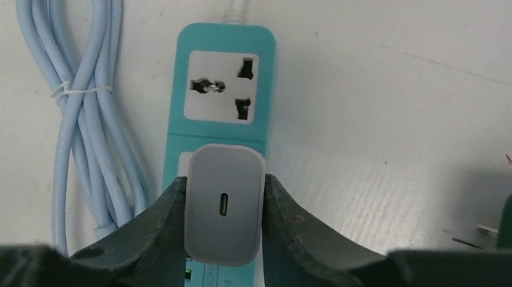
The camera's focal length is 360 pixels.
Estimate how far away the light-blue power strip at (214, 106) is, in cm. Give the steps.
Actual span ≈ 4.7 cm
Opposite edges: (171, 102), (269, 112)
Span in pixels = √((269 - 171)² + (112 - 102)²) = 99 px
Depth = focal length × actual span / span in pixels = 360 × 4.7 / 99 = 17.1 cm
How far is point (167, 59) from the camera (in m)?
0.207
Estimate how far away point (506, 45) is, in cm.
17.2
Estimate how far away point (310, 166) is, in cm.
18.8
